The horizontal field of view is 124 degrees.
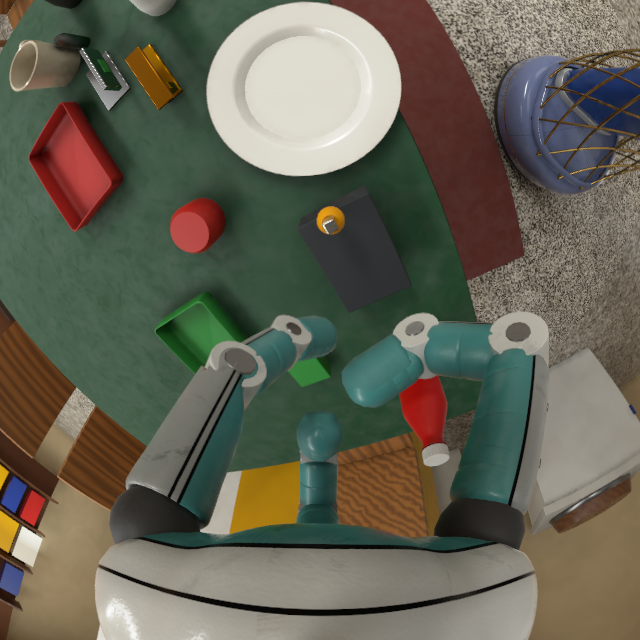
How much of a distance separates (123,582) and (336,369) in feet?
1.703

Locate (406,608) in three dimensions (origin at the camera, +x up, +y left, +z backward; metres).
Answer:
(-0.028, -0.008, -0.018)

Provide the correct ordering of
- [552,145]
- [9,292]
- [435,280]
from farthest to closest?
[552,145], [9,292], [435,280]

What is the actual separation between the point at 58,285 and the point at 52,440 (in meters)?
3.759

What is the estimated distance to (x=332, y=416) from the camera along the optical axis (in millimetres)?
109

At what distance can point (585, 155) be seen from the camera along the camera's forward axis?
66.8cm

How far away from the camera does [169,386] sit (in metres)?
0.598

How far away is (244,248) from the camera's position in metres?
0.406

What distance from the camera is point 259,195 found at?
36.0 centimetres

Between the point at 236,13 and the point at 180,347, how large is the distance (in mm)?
540

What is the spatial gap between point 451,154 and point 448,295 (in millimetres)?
814

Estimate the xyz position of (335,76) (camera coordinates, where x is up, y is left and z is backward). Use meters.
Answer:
(0.284, -0.018, -0.263)

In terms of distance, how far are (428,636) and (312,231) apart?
0.332m

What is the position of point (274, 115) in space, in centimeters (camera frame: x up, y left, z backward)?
(24.6, 5.5, -29.4)

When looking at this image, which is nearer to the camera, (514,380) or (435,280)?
(514,380)

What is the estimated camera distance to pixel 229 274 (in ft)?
1.414

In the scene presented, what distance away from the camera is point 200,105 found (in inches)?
11.25

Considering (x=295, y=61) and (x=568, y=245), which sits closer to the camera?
(x=295, y=61)

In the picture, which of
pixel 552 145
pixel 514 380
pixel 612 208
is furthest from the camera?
pixel 612 208

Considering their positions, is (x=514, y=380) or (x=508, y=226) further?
(x=508, y=226)

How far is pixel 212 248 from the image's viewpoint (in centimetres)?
40.6

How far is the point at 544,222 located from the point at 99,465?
238.0cm

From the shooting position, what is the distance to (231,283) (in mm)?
440
